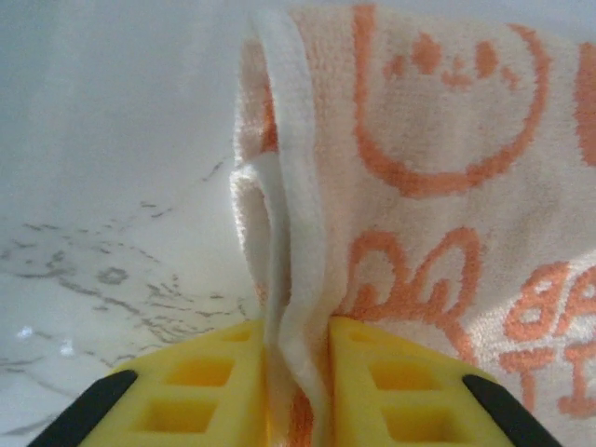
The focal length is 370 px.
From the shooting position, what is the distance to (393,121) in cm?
8.7

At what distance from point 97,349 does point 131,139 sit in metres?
0.047

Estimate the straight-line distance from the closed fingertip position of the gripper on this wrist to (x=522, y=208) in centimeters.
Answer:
7.1

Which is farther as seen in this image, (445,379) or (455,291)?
(455,291)

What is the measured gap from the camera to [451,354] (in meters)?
0.103

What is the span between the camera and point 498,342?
0.355ft

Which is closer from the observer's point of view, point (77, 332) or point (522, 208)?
point (77, 332)

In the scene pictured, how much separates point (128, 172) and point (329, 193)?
0.043 metres

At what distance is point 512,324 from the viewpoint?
109 millimetres

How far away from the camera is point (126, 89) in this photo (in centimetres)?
7.3

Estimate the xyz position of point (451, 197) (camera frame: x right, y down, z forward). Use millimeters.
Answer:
(40, -6, 93)

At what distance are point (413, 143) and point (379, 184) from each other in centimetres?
1.3

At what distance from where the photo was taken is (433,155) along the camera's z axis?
0.090 metres

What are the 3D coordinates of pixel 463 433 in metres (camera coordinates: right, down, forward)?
(0.024, 0.030, 0.052)

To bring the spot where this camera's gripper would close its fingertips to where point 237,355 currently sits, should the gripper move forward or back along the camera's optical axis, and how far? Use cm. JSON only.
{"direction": "back", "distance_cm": 2.3}

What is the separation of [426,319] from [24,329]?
9.6cm

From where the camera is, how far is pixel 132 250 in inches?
3.10

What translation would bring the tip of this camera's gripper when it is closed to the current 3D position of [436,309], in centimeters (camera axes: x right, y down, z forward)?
(3.7, -0.6, 0.4)

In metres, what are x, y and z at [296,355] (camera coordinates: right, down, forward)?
(0.000, 0.029, 0.079)

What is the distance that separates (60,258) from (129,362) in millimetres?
27

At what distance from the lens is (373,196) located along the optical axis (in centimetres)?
9.0

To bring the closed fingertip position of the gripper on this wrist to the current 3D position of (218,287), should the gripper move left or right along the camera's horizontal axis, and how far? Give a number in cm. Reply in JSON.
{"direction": "left", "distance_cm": 1.9}

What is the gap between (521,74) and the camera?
9.2 cm

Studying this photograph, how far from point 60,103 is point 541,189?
119 mm
